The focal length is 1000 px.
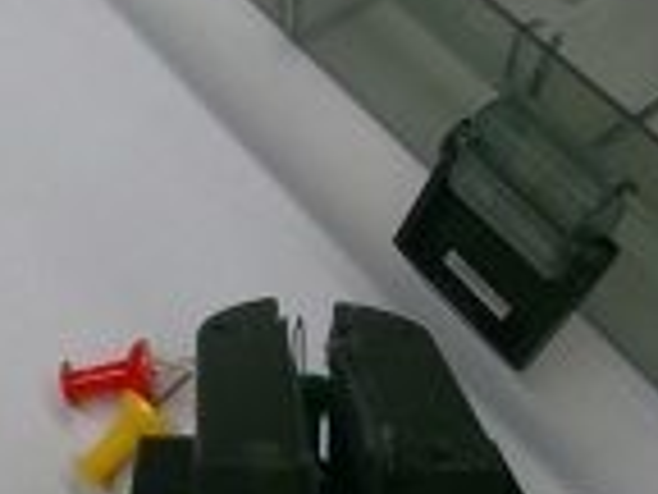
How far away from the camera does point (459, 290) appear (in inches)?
5.77

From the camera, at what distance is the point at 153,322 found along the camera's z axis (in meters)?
0.149

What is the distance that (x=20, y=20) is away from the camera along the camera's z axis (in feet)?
0.597

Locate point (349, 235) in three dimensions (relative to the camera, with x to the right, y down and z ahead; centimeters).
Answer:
(0.3, -0.2, 16.0)

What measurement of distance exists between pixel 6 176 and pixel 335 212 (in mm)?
55

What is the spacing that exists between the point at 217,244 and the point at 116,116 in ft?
0.105

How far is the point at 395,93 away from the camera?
0.523ft

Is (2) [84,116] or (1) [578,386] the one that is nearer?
(1) [578,386]

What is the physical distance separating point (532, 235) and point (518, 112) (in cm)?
1.6

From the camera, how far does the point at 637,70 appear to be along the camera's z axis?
6.19 inches

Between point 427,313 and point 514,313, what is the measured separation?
17mm

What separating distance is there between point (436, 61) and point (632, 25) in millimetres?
27

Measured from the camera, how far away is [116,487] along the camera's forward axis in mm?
134

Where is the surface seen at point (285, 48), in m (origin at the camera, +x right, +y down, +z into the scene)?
(-0.008, -0.035, 0.181)

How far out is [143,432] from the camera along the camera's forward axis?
0.441 feet

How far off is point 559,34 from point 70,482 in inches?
3.42

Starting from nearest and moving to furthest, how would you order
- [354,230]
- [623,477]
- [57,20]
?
[623,477], [354,230], [57,20]

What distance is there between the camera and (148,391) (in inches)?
5.44

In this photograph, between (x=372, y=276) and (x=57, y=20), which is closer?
(x=372, y=276)

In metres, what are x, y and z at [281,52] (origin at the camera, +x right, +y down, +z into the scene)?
(-0.009, -0.034, 0.180)

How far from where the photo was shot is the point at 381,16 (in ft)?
0.491

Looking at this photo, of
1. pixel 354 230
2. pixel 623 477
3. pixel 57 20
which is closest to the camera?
pixel 623 477
